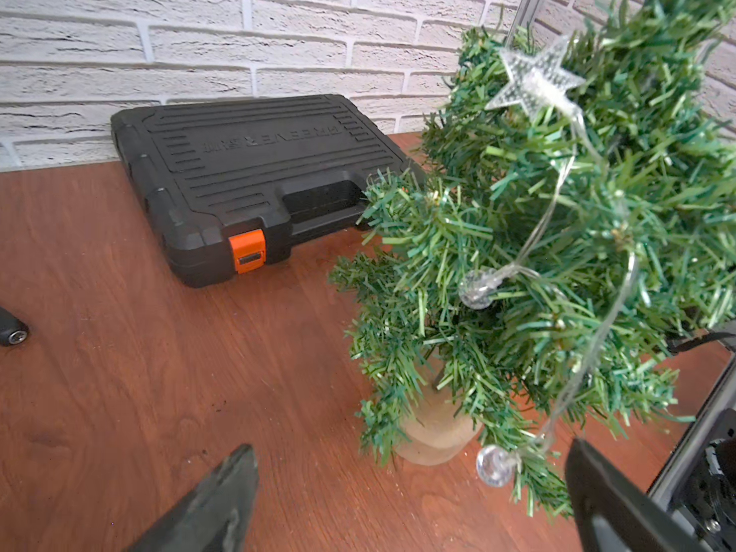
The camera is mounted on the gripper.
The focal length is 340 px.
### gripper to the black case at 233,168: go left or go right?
left

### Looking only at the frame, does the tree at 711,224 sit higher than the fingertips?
yes

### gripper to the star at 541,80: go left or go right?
right

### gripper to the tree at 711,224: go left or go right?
right

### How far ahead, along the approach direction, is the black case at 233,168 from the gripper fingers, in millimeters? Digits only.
362

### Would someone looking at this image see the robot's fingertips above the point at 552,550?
yes

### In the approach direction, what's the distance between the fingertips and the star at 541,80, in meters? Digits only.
0.085

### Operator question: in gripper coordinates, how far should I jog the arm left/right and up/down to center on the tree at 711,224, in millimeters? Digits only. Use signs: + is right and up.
117, 40

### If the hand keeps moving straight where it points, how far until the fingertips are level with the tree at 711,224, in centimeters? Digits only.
6.2

